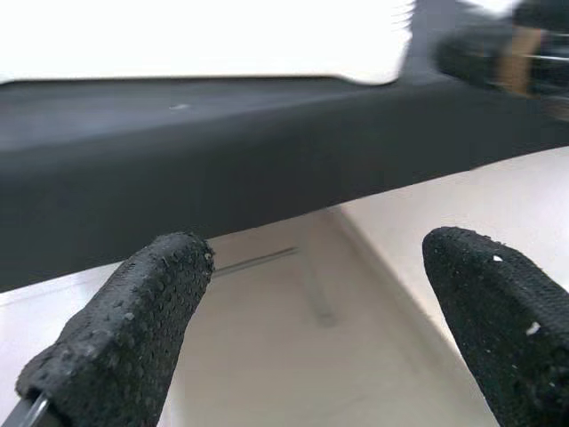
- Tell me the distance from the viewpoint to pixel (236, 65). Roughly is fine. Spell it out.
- thirty centimetres
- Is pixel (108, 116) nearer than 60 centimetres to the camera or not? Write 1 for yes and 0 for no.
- 1
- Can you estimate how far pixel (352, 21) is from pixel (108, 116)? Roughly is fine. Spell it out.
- twenty centimetres
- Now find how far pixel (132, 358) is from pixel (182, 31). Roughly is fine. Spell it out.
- twenty-eight centimetres
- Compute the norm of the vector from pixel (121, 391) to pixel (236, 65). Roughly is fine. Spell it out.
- twenty-eight centimetres
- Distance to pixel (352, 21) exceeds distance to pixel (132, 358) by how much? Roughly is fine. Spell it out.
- twenty-two centimetres
